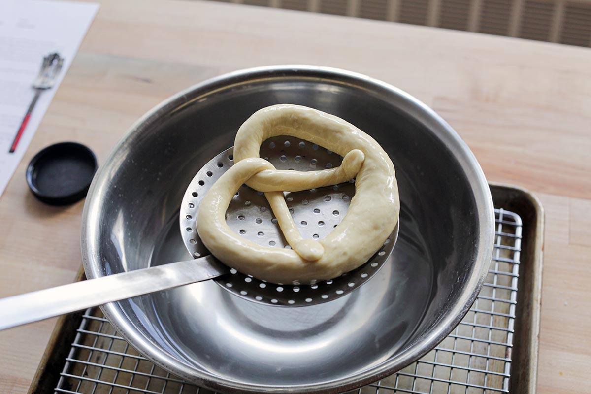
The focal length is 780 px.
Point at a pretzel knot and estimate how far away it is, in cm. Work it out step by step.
Location: (273, 182)
Edge pixels: (197, 228), (393, 172)
Span in the image = √((393 - 197)² + (228 - 172)²) = 204 px
Real span ≈ 13.2 cm
Depth = focal length · real span / span in the image = 780 · 13.2 / 204 = 50.5 cm
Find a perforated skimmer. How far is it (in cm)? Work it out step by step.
Location: (266, 226)
Edge pixels: (195, 175), (375, 272)
Span in the image = √((375 - 195)² + (272 - 175)²) = 204 px
Real span ≈ 13.5 cm
Depth = focal length · real span / span in the image = 780 · 13.5 / 204 = 51.6 cm
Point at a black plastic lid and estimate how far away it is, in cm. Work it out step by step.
Location: (61, 173)
Edge pixels: (30, 189), (95, 156)
Span in the image = √((95 - 30)² + (189 - 156)²) = 73 px
Real span ≈ 5.6 cm
Depth = focal length · real span / span in the image = 780 · 5.6 / 73 = 59.8 cm
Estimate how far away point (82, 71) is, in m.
0.675
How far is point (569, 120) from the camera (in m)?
0.631
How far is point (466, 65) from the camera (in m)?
0.668
